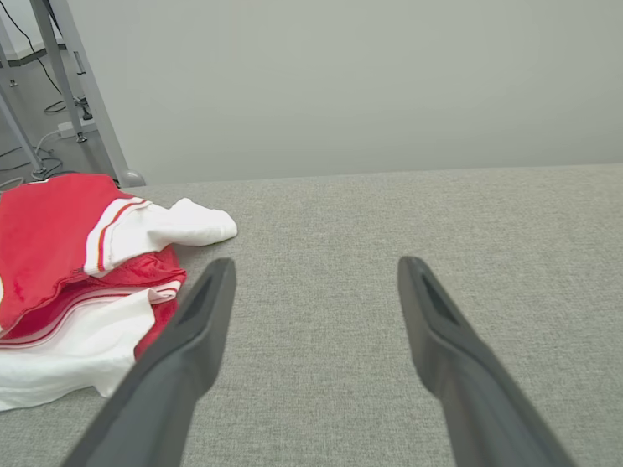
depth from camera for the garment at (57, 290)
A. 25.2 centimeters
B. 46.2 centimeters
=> A
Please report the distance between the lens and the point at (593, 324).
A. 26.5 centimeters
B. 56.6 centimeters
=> A
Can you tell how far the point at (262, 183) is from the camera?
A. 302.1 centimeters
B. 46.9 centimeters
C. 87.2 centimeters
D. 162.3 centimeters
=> B
